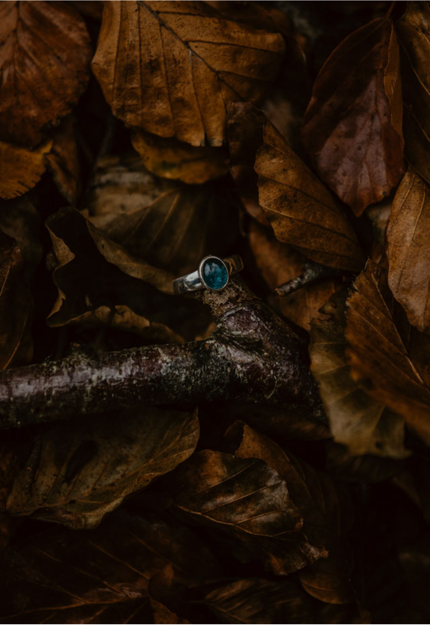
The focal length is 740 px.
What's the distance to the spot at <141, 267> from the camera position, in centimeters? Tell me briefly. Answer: Somewhere near 21.2 cm.
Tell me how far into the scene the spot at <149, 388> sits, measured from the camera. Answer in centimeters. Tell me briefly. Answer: Roughly 19.3 cm.
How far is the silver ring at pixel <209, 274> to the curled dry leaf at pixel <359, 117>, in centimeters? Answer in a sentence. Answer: They're about 6.1 cm apart.
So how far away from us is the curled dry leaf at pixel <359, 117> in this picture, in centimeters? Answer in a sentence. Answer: It's 20.8 cm away.
